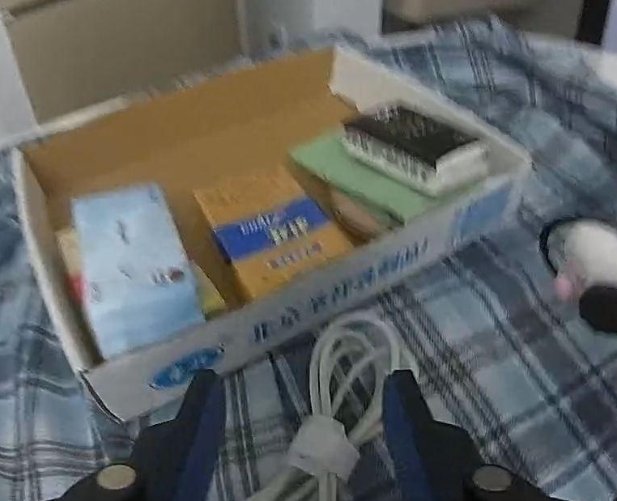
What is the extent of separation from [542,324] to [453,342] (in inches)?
1.87

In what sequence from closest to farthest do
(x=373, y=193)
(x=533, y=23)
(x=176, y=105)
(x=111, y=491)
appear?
1. (x=111, y=491)
2. (x=373, y=193)
3. (x=176, y=105)
4. (x=533, y=23)

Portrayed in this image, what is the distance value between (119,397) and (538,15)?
89.85 inches

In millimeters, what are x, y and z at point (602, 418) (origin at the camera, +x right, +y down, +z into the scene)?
(126, 72, 177)

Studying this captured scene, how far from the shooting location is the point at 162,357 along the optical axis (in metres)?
0.169

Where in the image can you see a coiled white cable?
(321,438)

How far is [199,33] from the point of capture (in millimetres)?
1063

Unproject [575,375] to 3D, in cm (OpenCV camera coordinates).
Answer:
(11.9, 5.6, 19.4)

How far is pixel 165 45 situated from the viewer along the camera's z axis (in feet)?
3.399

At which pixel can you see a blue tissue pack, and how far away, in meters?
[134, 260], 0.179 meters

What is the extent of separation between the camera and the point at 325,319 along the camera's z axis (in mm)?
217

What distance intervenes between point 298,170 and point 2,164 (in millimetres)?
223

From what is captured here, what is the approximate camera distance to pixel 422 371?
0.202 m

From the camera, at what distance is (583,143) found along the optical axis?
31.3 centimetres

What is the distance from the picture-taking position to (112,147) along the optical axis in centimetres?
29.9

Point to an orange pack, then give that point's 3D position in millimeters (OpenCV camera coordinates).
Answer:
(272, 227), at (-17, -11, 237)

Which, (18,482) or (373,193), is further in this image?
(373,193)

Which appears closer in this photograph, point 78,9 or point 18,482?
point 18,482

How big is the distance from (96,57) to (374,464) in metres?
1.061

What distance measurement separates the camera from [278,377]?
0.657 ft
